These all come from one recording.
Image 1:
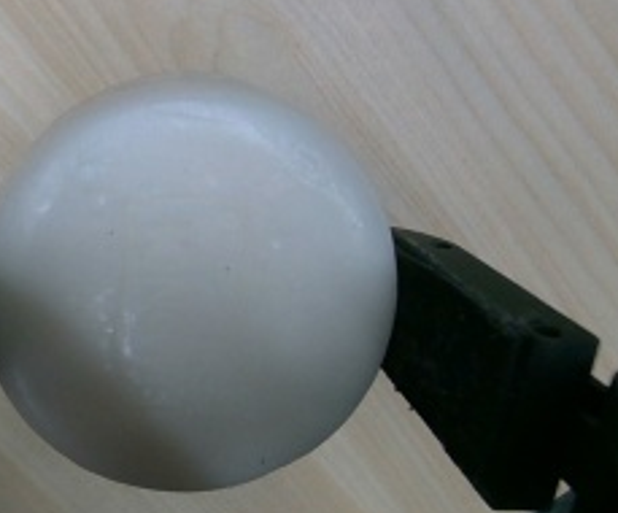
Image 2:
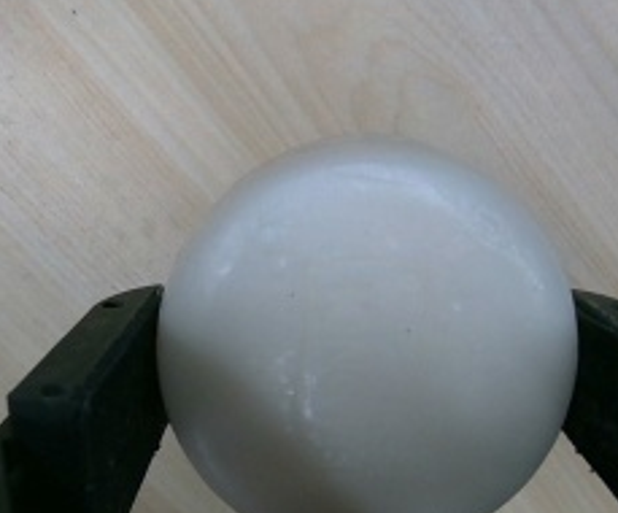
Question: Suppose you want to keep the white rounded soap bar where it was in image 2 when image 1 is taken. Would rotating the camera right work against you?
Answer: yes

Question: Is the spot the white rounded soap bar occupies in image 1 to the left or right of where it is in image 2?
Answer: left

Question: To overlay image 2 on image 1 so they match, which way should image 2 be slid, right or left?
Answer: left

